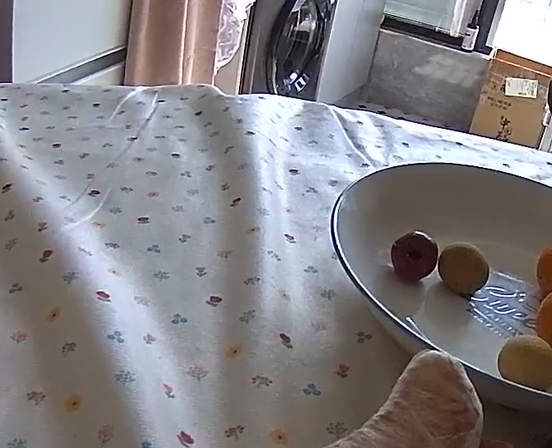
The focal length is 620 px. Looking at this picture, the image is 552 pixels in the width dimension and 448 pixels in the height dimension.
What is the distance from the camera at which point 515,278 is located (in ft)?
1.09

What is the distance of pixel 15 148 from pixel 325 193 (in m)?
0.22

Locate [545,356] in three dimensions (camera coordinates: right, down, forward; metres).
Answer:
(0.115, 0.056, 0.242)

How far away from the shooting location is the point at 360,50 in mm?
2686

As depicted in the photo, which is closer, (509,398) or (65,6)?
(509,398)

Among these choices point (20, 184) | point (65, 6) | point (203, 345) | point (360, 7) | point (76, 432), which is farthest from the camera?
point (360, 7)

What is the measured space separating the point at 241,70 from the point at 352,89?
1.12 m

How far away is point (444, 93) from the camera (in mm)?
2887

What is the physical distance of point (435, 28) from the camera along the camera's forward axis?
9.316ft

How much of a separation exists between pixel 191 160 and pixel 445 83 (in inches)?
104.99

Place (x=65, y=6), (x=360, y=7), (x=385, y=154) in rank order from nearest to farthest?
(x=385, y=154) < (x=65, y=6) < (x=360, y=7)

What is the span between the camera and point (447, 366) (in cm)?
20.6

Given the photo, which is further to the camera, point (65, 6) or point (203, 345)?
point (65, 6)

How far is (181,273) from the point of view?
312 mm

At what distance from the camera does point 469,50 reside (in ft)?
9.03

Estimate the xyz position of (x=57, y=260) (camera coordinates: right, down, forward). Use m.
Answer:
(-0.106, 0.014, 0.287)

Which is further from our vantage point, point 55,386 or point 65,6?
point 65,6

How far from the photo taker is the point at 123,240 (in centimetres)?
33.1

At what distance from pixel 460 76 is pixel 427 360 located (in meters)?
2.84

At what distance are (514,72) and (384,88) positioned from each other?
763 millimetres

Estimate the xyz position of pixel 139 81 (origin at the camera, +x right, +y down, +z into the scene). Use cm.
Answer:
(-29.3, -30.3, 126.2)

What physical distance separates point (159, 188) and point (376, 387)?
0.20m

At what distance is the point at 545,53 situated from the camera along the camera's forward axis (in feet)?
8.79
